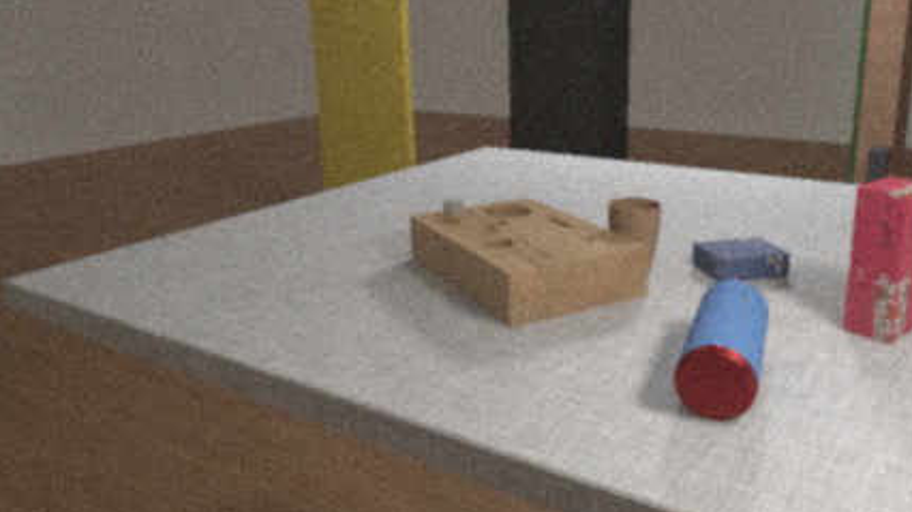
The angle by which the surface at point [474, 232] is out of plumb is 89°.
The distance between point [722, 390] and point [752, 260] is 28.2 cm.
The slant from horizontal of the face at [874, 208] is 90°.
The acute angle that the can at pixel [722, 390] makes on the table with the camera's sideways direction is 65°.
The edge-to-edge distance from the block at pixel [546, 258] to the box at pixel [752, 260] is 7.8 cm.
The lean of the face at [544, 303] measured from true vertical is 0°.
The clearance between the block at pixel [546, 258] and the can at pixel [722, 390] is 9.7 cm.
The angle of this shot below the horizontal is 18°.
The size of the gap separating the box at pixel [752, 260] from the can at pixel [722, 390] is 12.9 cm.
